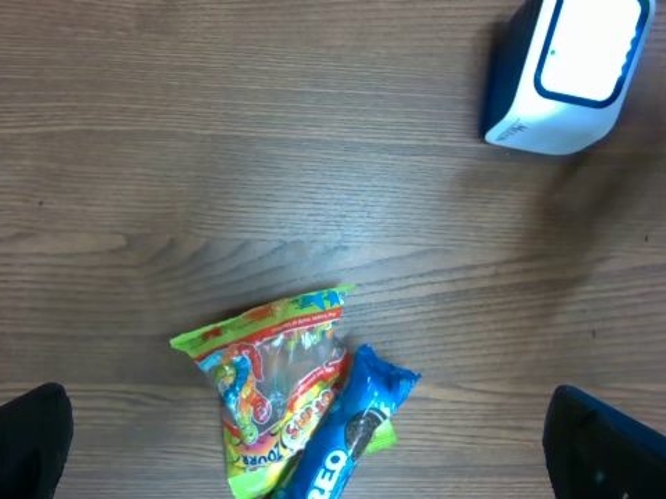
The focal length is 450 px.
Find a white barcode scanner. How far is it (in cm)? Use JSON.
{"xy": [566, 57], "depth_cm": 34.1}
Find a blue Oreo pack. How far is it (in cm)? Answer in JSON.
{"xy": [378, 388], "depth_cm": 33.9}
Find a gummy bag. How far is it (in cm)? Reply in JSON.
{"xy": [269, 355], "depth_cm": 32.9}
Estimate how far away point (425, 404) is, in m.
0.398
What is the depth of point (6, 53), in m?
0.369
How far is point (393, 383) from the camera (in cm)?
34.6
